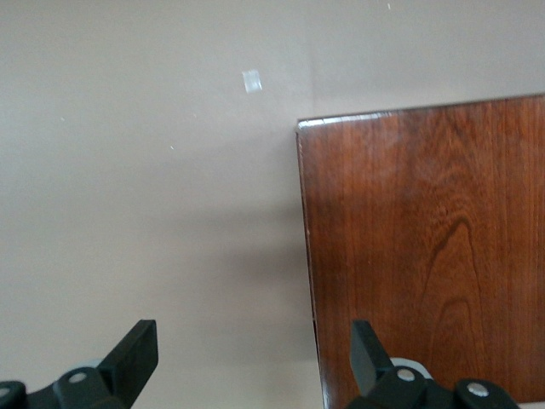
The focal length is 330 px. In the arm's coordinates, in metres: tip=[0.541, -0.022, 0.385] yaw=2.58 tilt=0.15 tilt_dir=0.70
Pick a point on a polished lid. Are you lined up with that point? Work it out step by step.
Polished lid: pixel (426, 247)
Spot straight below the gripper: (279, 191)
Gap right in the picture ~ 0.158 m
Gap up in the picture ~ -0.024 m
Picture right, in the arm's axes = (cos(yaw), sin(yaw)) = (cos(2.58), sin(2.58)) = (-0.846, 0.533)
Picture up, in the arm's axes = (-sin(yaw), cos(yaw)) = (-0.533, -0.846)
Move = gap right * picture right + gap up * picture up = 0.158 * (-0.846, 0.533) + (-0.024) * (-0.533, -0.846) = (-0.121, 0.105) m
Target = tip + move = (0.541, -0.022) + (-0.121, 0.105) = (0.420, 0.083) m
Length of the move = sqrt((-0.121)**2 + 0.105**2) = 0.160 m
Lined up (within 0.02 m)? 0.160 >= 0.02, so no
